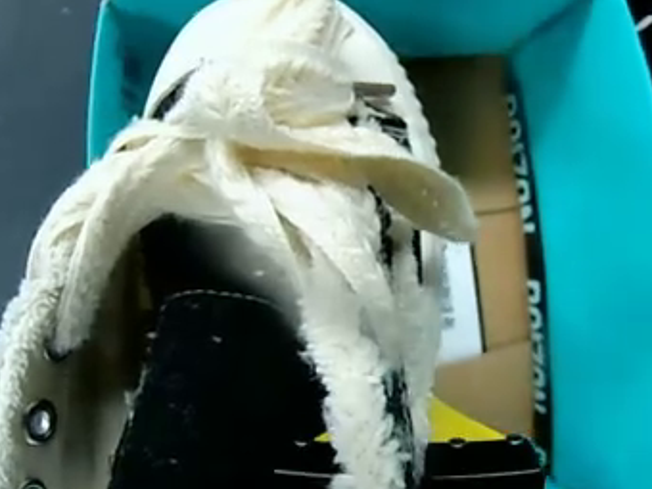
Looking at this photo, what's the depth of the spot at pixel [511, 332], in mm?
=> 303 mm
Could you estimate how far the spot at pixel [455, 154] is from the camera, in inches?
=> 12.0 in
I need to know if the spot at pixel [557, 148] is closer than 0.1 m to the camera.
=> No
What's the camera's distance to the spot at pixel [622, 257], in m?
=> 0.194 m
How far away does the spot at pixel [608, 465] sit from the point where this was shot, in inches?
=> 8.1 in
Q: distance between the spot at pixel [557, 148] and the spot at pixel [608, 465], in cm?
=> 23.6 cm
